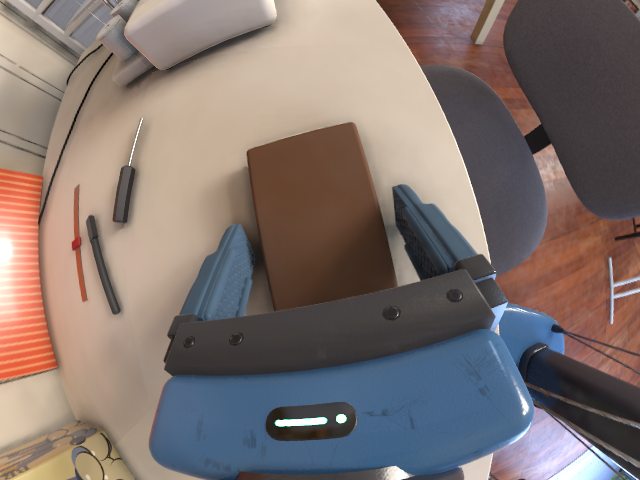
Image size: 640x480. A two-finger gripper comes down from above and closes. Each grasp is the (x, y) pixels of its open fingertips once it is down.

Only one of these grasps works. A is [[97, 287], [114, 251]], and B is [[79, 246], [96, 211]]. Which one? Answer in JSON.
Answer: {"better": "A", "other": "off_balance"}

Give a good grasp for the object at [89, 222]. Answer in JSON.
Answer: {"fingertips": [[94, 264], [108, 244]]}

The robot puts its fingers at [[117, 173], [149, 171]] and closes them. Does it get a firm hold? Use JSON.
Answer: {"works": true}

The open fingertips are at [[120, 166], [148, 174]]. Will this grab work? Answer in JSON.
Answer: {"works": true}

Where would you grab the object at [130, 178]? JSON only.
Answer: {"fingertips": [[114, 186], [146, 188]]}

